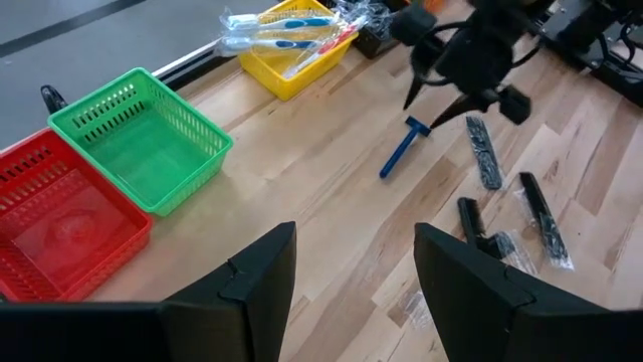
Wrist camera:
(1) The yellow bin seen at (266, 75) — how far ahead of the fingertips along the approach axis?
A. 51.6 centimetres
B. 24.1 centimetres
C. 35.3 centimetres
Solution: C
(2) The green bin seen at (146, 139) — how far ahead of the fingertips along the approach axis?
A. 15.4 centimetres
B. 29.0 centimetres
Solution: B
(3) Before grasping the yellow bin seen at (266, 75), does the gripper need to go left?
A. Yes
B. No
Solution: A
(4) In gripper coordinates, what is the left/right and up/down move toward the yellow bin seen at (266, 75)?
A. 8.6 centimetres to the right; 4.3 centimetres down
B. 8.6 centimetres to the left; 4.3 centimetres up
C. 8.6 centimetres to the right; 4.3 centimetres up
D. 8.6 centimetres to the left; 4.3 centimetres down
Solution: B
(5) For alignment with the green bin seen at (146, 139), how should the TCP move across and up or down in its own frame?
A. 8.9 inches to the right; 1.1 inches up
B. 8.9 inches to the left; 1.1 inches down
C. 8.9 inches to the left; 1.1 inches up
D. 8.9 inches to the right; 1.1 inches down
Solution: B
